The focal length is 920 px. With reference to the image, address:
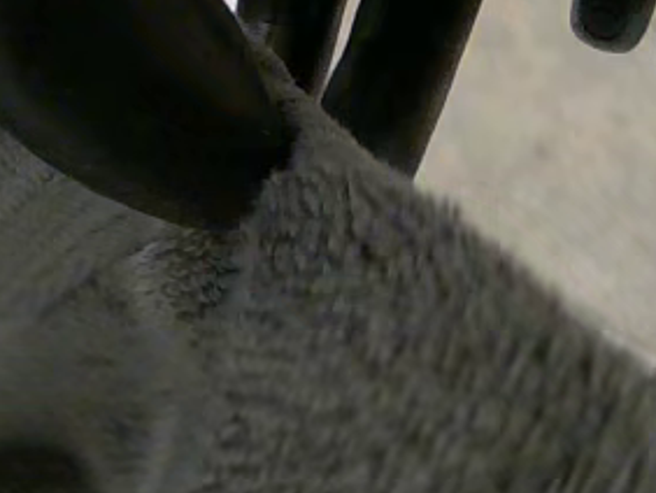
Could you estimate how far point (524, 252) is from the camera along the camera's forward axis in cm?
71.3

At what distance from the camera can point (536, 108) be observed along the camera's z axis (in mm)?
714

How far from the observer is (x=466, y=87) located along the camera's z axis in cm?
76.5

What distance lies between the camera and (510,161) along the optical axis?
0.728m
